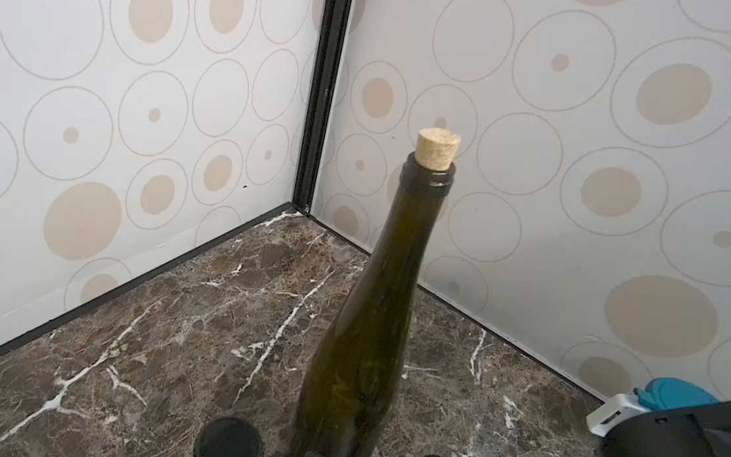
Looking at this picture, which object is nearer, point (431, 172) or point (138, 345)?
point (431, 172)

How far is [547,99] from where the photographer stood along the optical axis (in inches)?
24.52

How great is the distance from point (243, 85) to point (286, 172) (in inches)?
8.19

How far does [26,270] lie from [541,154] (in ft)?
2.189

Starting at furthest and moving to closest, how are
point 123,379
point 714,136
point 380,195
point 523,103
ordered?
point 380,195, point 523,103, point 714,136, point 123,379

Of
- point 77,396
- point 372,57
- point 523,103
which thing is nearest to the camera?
point 77,396

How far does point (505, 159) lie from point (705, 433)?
48.2 cm

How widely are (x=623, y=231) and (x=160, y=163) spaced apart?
1.948ft

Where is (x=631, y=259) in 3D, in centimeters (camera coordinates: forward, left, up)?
(63.3, -31.1, -3.9)

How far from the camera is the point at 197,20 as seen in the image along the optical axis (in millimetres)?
521

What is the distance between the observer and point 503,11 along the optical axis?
0.616 meters

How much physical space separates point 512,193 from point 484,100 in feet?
0.415

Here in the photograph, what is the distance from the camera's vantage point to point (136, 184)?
1.782ft

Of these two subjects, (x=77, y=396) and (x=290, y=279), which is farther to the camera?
(x=290, y=279)

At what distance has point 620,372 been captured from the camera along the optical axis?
2.247 ft

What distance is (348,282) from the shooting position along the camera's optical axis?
685 mm

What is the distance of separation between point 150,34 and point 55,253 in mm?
276

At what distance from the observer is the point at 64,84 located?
0.411 m

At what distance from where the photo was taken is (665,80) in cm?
56.2

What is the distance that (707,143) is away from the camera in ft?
1.844

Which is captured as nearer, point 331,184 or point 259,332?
point 259,332

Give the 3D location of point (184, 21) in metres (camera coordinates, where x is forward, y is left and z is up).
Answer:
(0.505, 0.219, 0.235)

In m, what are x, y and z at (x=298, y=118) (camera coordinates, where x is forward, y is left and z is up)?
(0.776, 0.123, 0.180)
